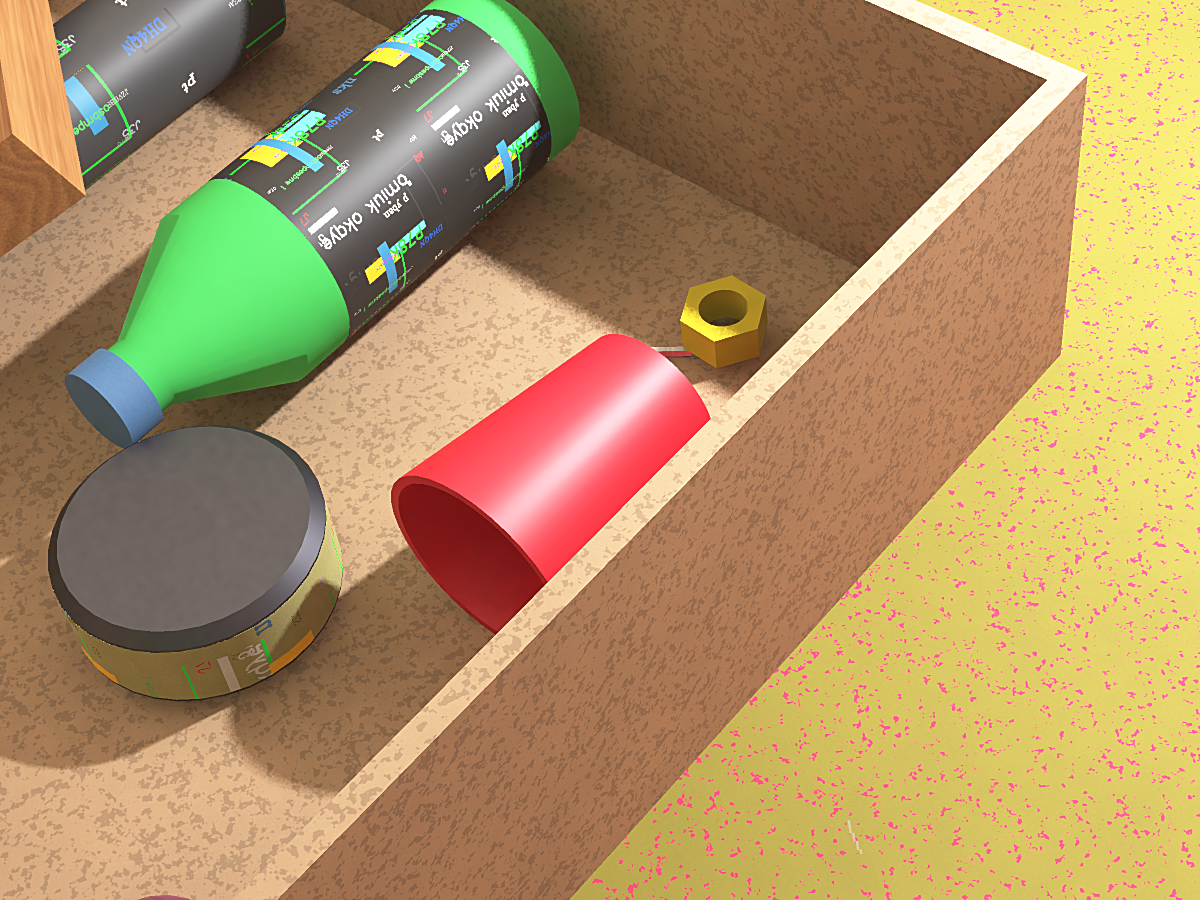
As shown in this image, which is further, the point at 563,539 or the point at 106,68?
the point at 106,68

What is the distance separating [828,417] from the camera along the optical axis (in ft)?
1.923

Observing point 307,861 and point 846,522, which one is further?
point 846,522

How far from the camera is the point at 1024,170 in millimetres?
612

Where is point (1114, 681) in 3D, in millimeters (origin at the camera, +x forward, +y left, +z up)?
(628, -149, -67)

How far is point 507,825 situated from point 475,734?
46mm

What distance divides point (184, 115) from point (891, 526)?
1.085ft

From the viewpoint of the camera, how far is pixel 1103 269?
73.0 centimetres

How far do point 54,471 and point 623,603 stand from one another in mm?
257

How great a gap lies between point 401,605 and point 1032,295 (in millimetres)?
216

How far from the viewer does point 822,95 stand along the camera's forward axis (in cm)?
68.9

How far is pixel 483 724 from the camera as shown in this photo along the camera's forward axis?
51.3 centimetres

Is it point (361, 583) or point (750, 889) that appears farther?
point (361, 583)

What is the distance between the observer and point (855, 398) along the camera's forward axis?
59.4 centimetres

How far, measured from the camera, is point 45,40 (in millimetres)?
734

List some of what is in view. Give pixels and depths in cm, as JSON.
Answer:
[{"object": "nut", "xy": [724, 305], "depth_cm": 72.0}, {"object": "bottle", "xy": [333, 213], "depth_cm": 68.7}]

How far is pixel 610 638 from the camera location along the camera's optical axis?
54.5cm

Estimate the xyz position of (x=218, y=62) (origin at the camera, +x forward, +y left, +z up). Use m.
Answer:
(0.802, 0.141, 0.143)
